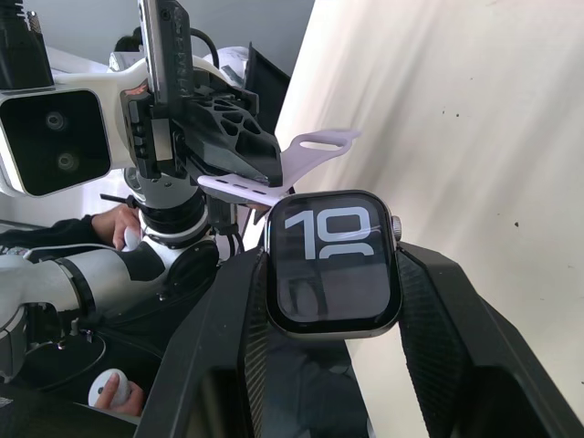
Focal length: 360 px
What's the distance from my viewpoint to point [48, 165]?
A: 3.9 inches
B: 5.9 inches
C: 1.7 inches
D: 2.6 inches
B
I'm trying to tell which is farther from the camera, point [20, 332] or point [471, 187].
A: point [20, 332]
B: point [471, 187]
A
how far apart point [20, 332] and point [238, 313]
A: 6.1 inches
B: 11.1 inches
B
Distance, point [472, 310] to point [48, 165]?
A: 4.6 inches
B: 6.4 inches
B
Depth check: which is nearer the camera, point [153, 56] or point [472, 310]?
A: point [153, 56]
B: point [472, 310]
B
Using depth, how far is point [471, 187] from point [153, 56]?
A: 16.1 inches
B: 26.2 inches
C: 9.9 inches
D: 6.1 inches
D
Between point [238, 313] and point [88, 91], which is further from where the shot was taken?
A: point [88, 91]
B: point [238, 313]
A
